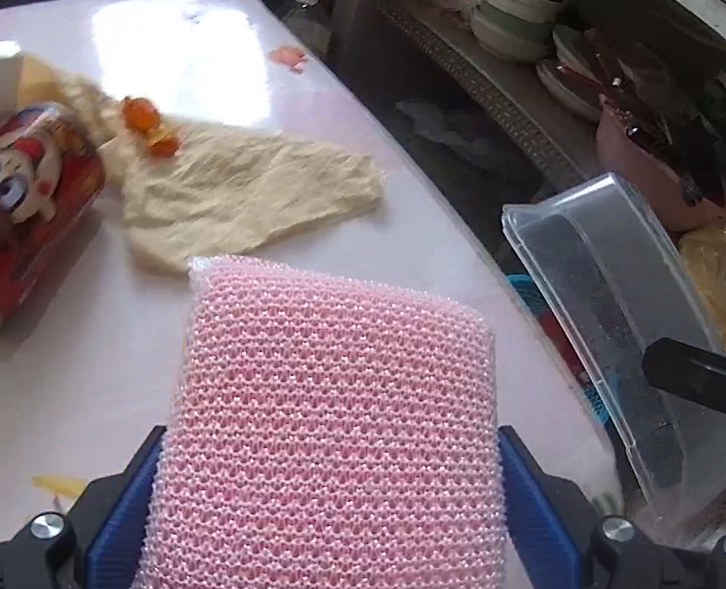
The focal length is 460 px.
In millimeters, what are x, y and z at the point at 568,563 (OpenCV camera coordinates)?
(37, 46, 64)

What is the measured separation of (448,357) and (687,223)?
0.625 m

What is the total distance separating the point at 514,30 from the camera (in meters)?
0.700

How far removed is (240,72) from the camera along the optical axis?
0.312 meters

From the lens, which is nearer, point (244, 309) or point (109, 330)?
point (244, 309)

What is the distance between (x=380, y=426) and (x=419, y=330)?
0.084 ft

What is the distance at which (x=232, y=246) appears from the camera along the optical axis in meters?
0.211

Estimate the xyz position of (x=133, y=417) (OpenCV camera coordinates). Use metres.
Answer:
(-0.087, 0.047, 0.155)

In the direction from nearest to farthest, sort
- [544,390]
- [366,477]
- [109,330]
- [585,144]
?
[366,477] → [109,330] → [544,390] → [585,144]

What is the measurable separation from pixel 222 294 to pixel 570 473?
0.581 feet

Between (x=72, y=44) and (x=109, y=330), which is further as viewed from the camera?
(x=72, y=44)

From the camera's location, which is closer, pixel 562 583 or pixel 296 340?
pixel 562 583

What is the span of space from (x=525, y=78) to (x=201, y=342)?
82.6 centimetres

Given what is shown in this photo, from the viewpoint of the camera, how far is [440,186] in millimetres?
1031

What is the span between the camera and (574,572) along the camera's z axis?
62 millimetres

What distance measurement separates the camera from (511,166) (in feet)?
3.560

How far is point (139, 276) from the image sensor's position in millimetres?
192

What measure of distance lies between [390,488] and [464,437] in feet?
0.068

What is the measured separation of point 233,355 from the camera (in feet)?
0.312

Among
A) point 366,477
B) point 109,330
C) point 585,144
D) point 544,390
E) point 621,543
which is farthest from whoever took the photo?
point 585,144

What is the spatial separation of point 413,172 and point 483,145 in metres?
0.893

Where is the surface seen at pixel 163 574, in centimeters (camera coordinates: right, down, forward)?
(-3.6, 5.2, 6.8)

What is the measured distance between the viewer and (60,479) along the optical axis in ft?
0.432
